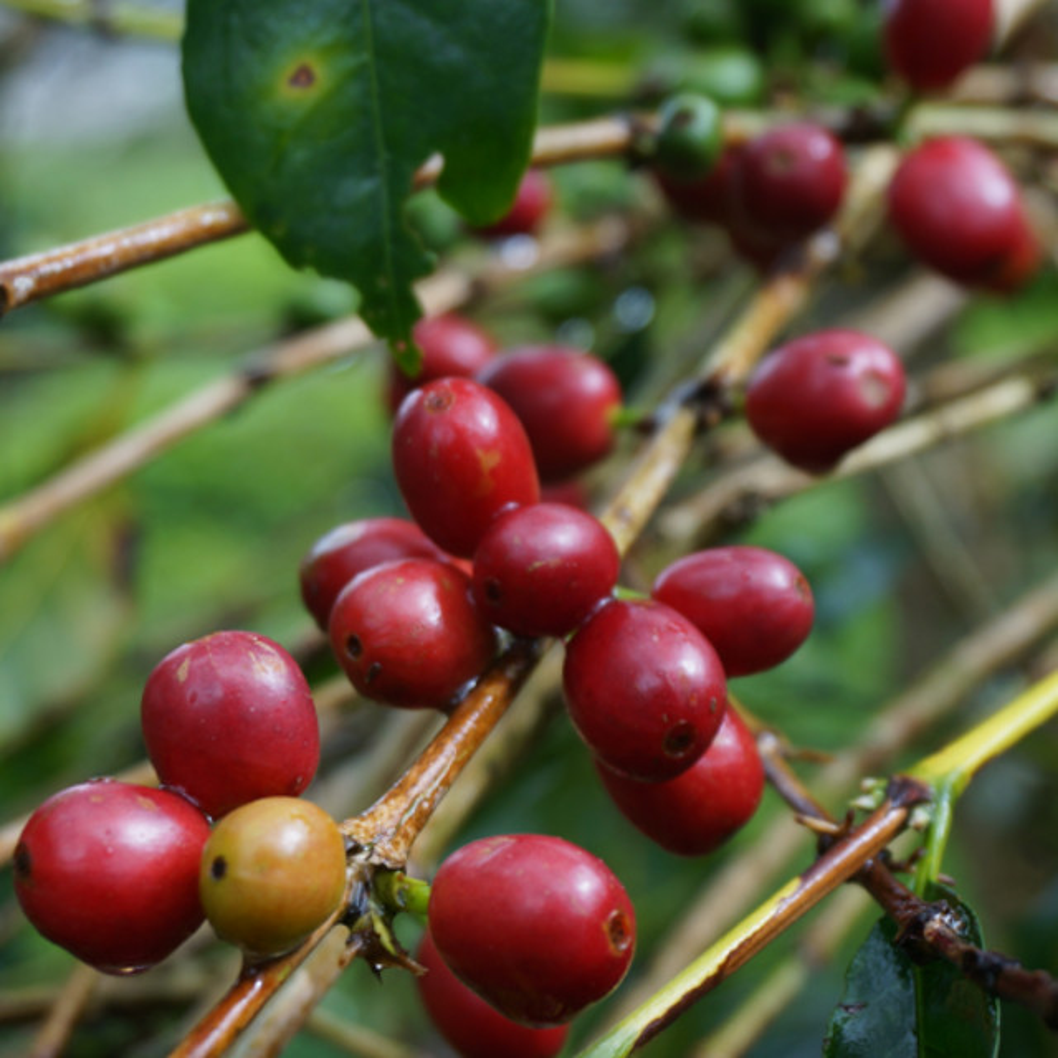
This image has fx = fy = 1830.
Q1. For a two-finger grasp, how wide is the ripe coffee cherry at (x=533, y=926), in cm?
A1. about 1.3 centimeters

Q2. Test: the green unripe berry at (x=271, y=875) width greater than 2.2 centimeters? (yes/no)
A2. no

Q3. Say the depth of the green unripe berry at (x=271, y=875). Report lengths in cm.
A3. about 13.0 centimeters

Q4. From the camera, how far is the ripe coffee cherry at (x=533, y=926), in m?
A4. about 0.134 meters

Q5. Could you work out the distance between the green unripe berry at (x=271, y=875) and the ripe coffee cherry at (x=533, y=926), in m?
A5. about 0.020 meters

